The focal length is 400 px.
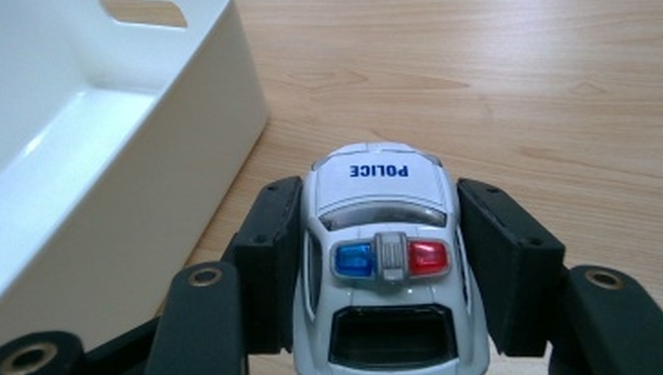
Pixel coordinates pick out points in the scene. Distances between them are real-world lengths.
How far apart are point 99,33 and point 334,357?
0.317 m

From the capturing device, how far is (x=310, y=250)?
0.287 feet

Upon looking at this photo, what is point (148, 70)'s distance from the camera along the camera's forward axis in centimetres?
30.8

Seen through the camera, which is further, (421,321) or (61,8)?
(61,8)

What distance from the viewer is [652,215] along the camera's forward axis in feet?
0.639

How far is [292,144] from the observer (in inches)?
10.43

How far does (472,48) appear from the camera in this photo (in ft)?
0.945

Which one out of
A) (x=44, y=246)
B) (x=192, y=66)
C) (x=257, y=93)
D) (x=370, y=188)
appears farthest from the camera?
(x=257, y=93)

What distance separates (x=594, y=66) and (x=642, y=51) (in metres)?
0.035

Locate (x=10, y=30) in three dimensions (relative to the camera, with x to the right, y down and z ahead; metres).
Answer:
(-0.225, -0.110, 0.283)

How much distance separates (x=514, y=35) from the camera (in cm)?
28.8

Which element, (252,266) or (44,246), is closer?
(252,266)

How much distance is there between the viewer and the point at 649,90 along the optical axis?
23.9cm

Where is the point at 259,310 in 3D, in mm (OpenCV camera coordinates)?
(-14, 23, 76)

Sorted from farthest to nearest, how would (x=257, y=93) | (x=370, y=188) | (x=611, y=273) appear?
(x=257, y=93) > (x=370, y=188) > (x=611, y=273)

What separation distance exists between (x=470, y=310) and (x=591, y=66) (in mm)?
254

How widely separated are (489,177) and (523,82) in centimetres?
8.4

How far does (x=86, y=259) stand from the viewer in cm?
15.2

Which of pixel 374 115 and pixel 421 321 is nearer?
pixel 421 321

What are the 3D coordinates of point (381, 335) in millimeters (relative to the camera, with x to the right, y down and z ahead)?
(10, 29, 78)

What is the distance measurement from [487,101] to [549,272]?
0.692 ft

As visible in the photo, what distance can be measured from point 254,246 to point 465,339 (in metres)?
0.044

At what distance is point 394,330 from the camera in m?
0.078
